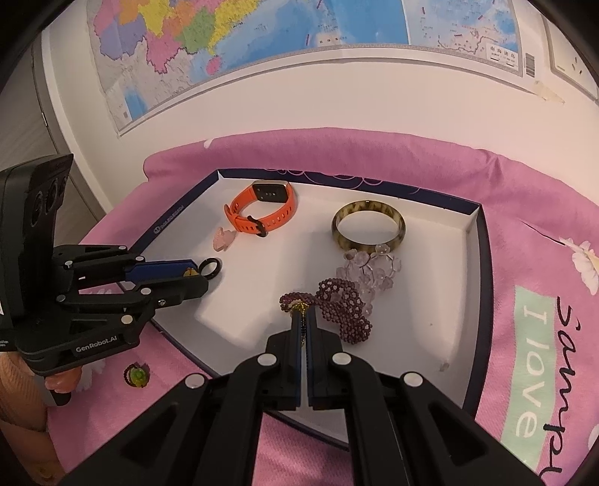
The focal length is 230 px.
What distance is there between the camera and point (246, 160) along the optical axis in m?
0.334

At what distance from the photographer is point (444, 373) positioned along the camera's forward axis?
0.335ft

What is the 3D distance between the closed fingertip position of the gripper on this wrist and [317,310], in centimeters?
1.7

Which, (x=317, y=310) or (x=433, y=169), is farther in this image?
(x=433, y=169)

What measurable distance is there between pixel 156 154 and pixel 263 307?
52.6cm

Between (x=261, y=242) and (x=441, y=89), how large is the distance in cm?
25.7

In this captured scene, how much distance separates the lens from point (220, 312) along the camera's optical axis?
0.528 ft

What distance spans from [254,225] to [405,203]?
0.135 m

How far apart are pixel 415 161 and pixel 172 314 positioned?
29.4cm

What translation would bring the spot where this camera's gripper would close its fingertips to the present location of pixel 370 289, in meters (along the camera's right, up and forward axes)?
(0.040, 0.018, 0.002)

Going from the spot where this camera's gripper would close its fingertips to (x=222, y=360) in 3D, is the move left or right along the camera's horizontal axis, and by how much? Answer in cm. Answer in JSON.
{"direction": "left", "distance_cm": 5.3}

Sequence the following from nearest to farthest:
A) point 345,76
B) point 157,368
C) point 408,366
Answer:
1. point 408,366
2. point 157,368
3. point 345,76

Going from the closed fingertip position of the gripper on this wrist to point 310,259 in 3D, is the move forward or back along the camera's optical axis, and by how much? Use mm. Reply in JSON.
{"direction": "forward", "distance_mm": 49}

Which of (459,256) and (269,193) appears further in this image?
(269,193)

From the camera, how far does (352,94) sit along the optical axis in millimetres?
219

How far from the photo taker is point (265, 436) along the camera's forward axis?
9.9 cm

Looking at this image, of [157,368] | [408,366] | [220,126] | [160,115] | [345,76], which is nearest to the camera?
[408,366]

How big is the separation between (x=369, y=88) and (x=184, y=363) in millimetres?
325

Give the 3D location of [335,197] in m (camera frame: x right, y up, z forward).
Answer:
(0.033, 0.059, 0.214)

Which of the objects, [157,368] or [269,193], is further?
[269,193]

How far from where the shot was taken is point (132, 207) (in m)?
0.353

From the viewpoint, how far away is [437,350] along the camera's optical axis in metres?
0.113

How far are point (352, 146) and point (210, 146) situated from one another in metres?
0.251

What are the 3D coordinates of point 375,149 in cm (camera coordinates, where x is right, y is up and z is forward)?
(8.8, 13.0, 24.1)

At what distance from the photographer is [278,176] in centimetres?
23.3

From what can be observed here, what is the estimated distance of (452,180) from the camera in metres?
0.214

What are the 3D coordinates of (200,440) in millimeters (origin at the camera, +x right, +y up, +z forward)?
(-30, -54, 47)
